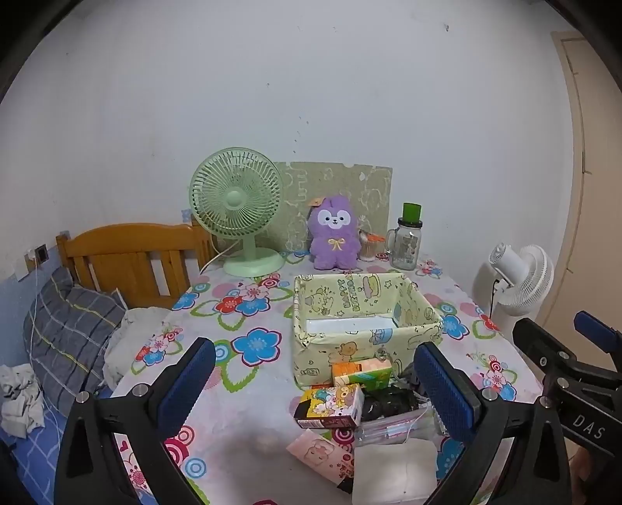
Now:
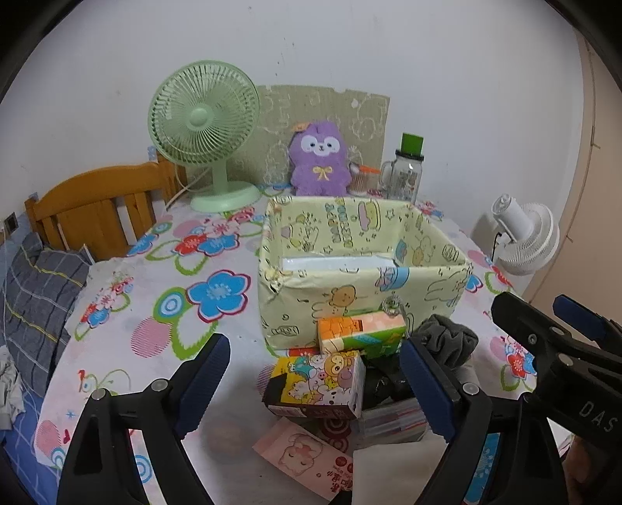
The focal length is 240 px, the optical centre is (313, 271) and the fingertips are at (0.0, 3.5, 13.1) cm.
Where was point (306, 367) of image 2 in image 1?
[324, 394]
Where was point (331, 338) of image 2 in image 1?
[340, 376]
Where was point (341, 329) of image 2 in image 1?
[347, 370]
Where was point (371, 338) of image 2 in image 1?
[367, 375]
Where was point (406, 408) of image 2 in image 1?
[392, 421]
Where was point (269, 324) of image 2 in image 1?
[299, 367]
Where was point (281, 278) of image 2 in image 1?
[309, 338]
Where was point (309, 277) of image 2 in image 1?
[326, 337]
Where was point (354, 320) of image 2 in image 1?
[356, 364]
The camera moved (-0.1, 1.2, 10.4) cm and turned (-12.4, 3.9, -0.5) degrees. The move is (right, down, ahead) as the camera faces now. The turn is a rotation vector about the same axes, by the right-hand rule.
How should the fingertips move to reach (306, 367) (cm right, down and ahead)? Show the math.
Same point in image 1: (324, 394)
Lens distortion: too large to triangulate
Depth ≈ 17.6 cm
Right of the camera ≈ -0.5 cm
Down from the camera ≈ 7.5 cm
Offset = (right, down, depth) - fingertips = (-0.5, 7.5, 17.6) - (0.0, 3.5, 13.1) = (-0.5, 4.0, 4.5) cm
Would the fingertips close on that exact spot? no
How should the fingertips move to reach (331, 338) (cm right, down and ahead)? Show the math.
Same point in image 1: (340, 376)
Lens distortion: too large to triangulate
Depth ≈ 18.3 cm
Right of the camera ≈ 1.4 cm
Down from the camera ≈ 5.3 cm
Offset = (right, down, depth) - fingertips = (1.4, 5.3, 18.3) - (0.0, 3.5, 13.1) = (1.4, 1.8, 5.2) cm
Would the fingertips close on that exact spot? no
